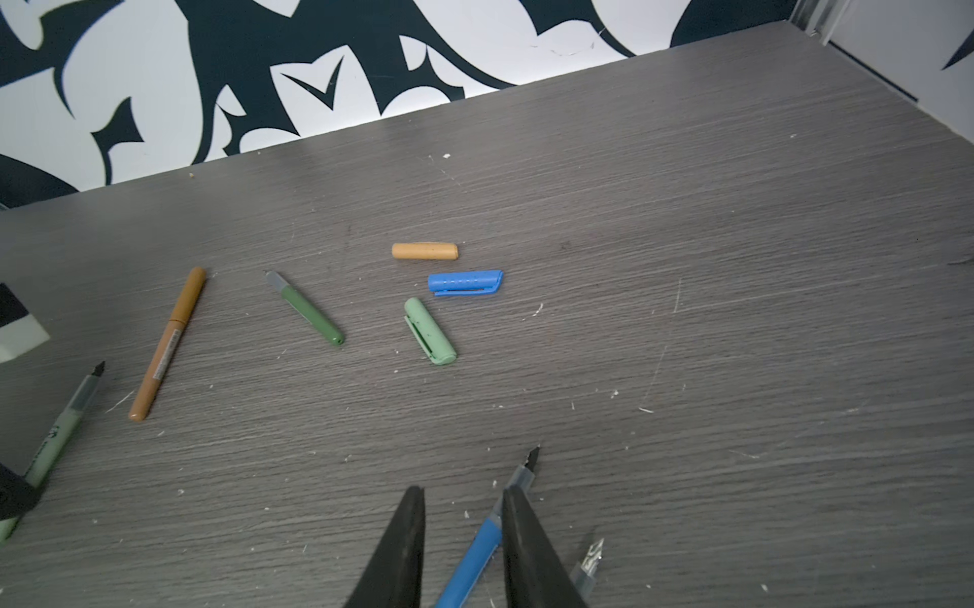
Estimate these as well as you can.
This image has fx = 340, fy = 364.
Input: Measuring horizontal pixel position from the image's left edge, is the dark green pen near (306, 309) nearer to that edge than the blue pen near (464, 577)?
Output: Yes.
Input: Suppose the dark green pen near (306, 309) and the blue pen near (464, 577) were aligned directly in front of the lens, one behind the other. Which would hide the other, the blue pen near (464, 577) or the dark green pen near (306, 309)?
Output: The blue pen.
Input: Which would survive longer if the image were gradually cropped from the left: the dark green pen near (306, 309) or the blue pen near (464, 577)?
Output: The blue pen.
Input: Leaving out the nearer of the blue pen near (464, 577) and the dark green pen near (306, 309) to the camera, is the blue pen near (464, 577) the one left?
Output: No.
